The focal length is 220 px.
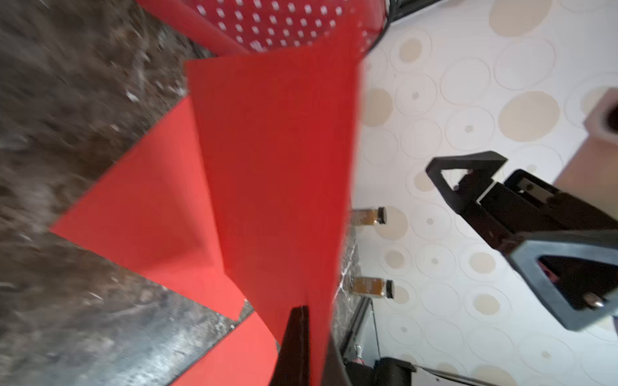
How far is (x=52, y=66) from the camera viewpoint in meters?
0.15

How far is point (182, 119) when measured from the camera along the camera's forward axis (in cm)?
22.5

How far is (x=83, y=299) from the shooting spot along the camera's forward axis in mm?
151

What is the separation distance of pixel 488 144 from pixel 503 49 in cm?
20.3

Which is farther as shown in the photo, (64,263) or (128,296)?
(128,296)

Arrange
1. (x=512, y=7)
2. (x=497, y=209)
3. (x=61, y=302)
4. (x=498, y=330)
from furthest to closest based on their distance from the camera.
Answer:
(x=498, y=330), (x=512, y=7), (x=497, y=209), (x=61, y=302)

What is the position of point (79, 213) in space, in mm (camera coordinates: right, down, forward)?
(-160, 14, 153)

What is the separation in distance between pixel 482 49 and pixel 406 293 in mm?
651

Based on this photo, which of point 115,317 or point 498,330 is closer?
point 115,317

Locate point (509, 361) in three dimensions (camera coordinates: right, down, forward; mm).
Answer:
(544, 427, 607)

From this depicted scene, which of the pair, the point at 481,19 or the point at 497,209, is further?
the point at 481,19

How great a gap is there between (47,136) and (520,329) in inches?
36.44

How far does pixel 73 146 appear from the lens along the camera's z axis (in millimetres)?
154

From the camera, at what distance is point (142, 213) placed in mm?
187

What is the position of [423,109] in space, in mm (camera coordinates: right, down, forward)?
(310, -213, 604)

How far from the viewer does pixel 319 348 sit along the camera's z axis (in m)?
0.07

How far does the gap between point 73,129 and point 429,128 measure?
2.228 feet

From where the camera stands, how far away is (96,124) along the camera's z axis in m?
0.17

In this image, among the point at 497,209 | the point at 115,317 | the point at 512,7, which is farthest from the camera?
the point at 512,7

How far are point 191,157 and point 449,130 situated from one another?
617mm

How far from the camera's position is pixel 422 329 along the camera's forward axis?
700 mm

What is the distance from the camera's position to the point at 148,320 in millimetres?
183

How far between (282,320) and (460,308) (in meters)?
0.73
